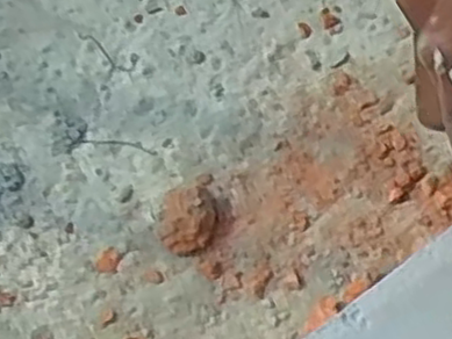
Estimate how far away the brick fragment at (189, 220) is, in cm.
51.2
